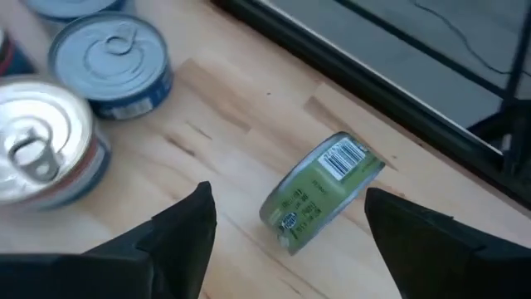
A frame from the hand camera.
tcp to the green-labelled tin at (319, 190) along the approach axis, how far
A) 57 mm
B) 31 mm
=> B
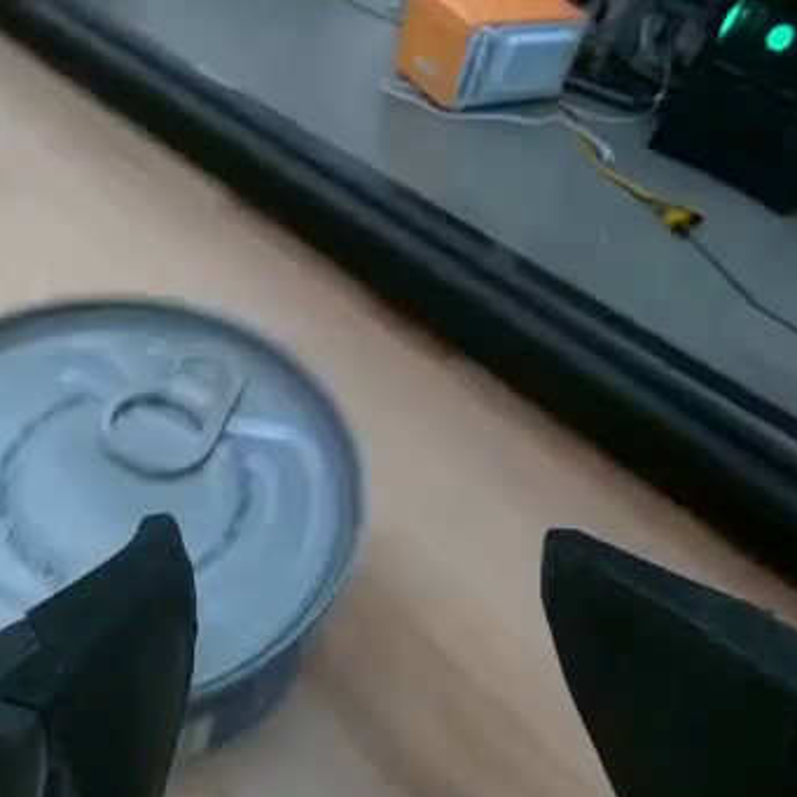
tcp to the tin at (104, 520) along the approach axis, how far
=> 9 mm.
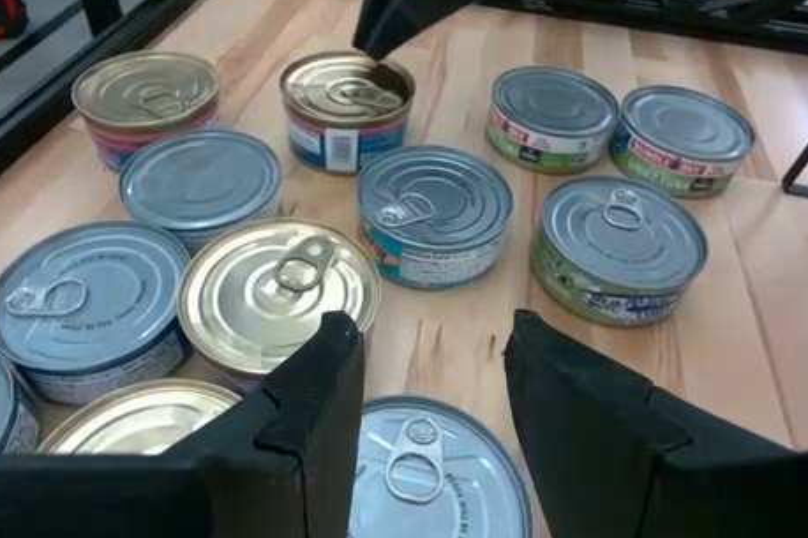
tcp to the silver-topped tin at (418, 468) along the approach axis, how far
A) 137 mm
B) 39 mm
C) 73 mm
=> C
